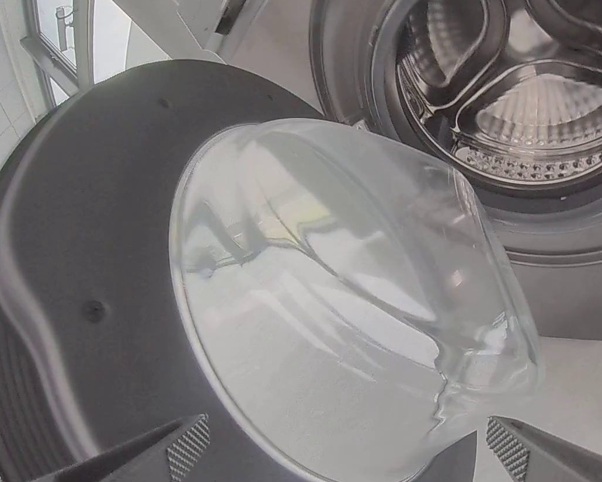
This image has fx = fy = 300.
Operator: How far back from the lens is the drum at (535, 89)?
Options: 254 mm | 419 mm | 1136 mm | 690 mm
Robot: 419 mm
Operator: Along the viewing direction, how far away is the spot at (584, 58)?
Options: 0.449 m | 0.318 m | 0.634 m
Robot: 0.318 m
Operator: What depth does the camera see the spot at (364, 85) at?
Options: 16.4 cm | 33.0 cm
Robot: 33.0 cm
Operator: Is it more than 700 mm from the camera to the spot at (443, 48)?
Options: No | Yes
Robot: No
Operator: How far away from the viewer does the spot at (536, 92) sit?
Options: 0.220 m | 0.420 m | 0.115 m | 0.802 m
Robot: 0.420 m
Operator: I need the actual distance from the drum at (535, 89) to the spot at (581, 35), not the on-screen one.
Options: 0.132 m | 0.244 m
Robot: 0.132 m
